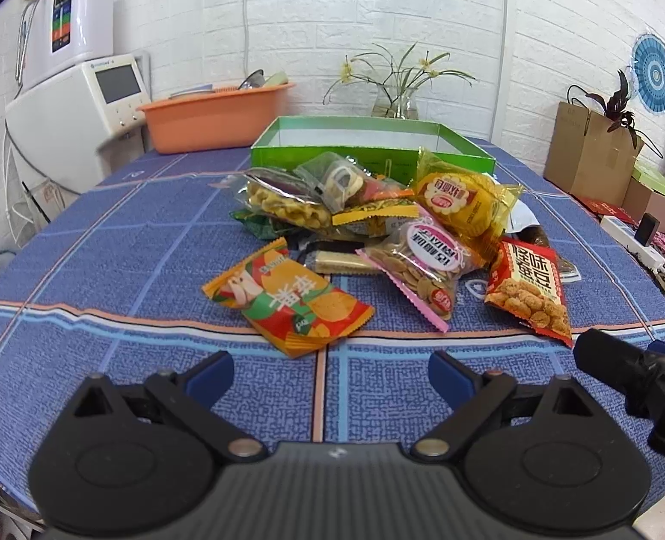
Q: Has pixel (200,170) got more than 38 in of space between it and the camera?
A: No
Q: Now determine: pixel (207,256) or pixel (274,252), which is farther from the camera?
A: pixel (207,256)
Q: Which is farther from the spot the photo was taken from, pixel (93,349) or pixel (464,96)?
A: pixel (464,96)
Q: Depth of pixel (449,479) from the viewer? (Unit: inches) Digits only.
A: 1.8
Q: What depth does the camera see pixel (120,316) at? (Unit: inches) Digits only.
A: 8.3
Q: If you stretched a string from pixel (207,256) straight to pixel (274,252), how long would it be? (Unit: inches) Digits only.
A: 3.4
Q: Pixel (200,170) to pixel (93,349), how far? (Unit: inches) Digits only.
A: 14.4
